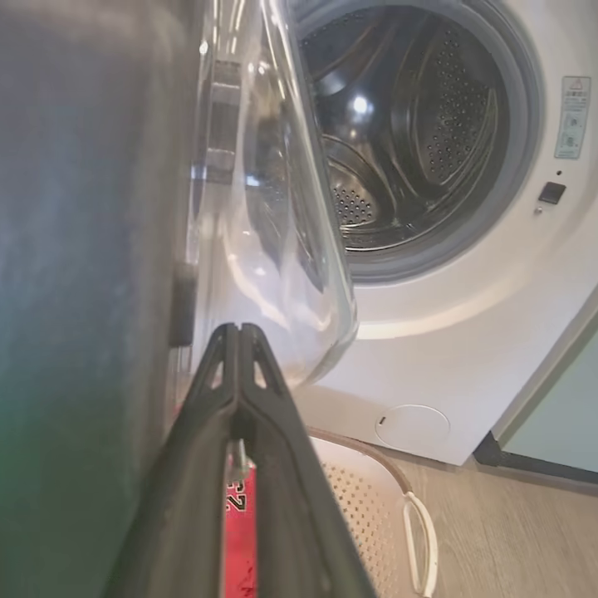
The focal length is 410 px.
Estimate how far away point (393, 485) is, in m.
0.496
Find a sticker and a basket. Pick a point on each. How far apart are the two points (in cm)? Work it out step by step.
Sticker: pixel (575, 84), depth: about 38.5 cm
Basket: pixel (379, 503), depth: about 51.0 cm
Offset in the image plane: about 49.6 cm
Depth offset = 51.0 - 38.5 = 12.5 cm
Straight-line distance = sqrt(offset in the image plane^2 + depth offset^2) = sqrt(49.6^2 + 12.5^2) = 51.2 cm
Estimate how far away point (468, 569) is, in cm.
56.7
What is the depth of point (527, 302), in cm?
49.9
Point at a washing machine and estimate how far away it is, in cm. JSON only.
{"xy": [512, 110], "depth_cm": 40.7}
